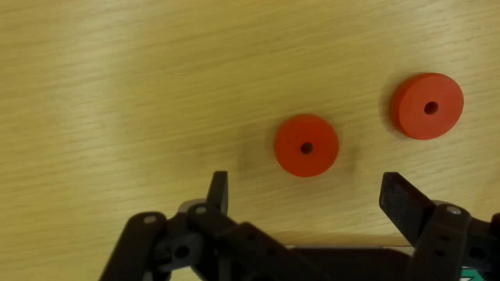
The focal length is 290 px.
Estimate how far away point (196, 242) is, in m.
0.114
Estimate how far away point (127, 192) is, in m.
0.181
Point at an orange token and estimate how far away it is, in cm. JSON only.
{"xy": [306, 139], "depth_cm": 16.1}
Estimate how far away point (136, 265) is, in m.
0.085
